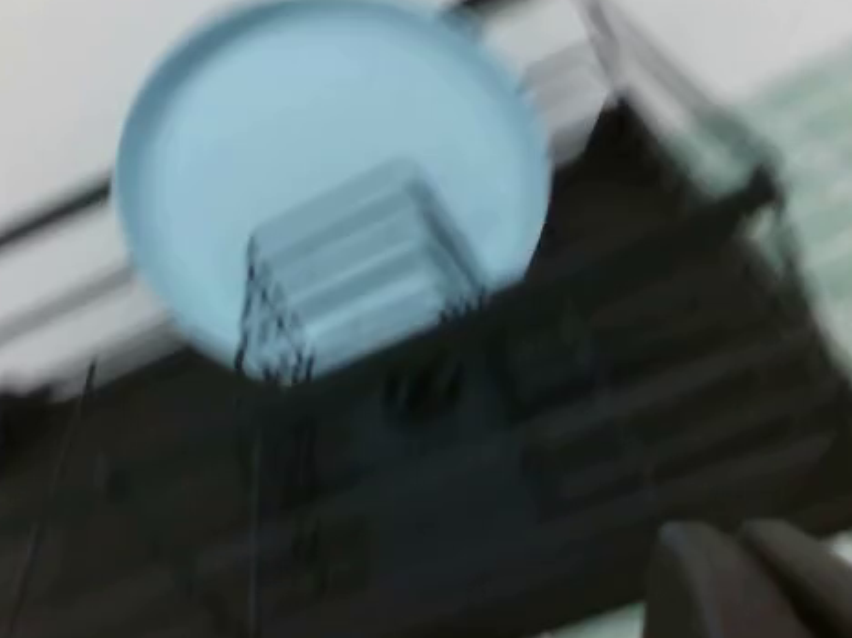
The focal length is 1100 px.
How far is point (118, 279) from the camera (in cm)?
68.1
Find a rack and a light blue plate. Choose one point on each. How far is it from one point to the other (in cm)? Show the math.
Rack: pixel (308, 519), depth: about 47.0 cm
Light blue plate: pixel (328, 151), depth: about 50.7 cm
Offset in the image plane: about 16.2 cm
Depth offset = 50.7 - 47.0 = 3.7 cm
Total distance = sqrt(offset in the image plane^2 + depth offset^2) = sqrt(16.2^2 + 3.7^2) = 16.6 cm
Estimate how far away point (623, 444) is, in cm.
42.4
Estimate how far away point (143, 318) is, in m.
0.697
